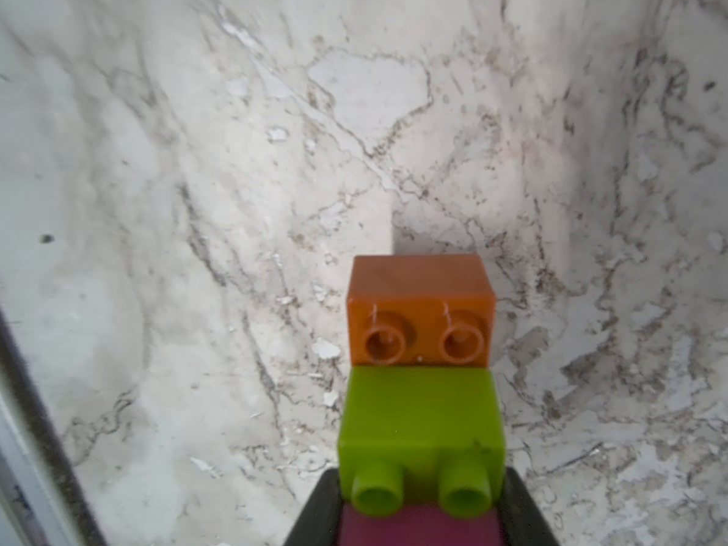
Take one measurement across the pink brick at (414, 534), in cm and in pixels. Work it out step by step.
Real size ≈ 2.9 cm
Opposite edges: (339, 533), (503, 537)
Apparent size = sqrt((503 - 339)^2 + (537 - 533)^2) = 164 px
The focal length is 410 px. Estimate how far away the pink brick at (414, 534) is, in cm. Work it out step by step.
Distance = focal length * real size / apparent size = 410 * 2.9 / 164 = 7.2 cm
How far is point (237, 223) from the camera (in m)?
0.120
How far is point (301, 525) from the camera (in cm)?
6.9
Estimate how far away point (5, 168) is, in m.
0.113
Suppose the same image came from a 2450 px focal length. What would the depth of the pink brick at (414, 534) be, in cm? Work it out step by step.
Distance = focal length * real size / apparent size = 2450 * 2.9 / 164 = 43.3 cm
